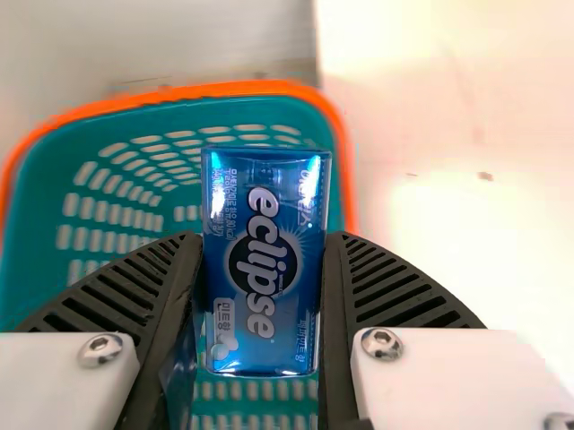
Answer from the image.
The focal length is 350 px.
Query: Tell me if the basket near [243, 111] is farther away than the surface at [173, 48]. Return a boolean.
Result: False
